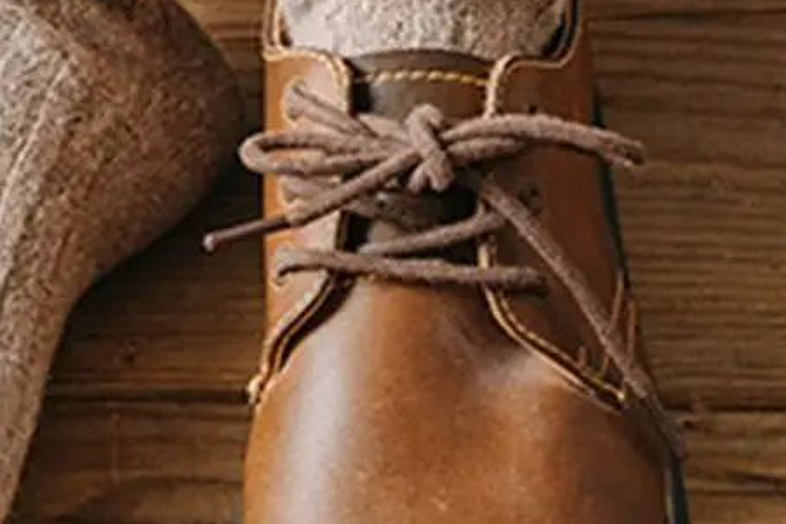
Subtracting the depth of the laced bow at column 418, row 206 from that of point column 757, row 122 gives 138 mm.
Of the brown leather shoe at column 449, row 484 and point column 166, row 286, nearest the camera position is the brown leather shoe at column 449, row 484.
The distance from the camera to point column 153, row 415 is 851 mm.
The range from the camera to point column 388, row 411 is 758 mm.
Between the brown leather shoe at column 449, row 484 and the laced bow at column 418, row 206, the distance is 66 mm.
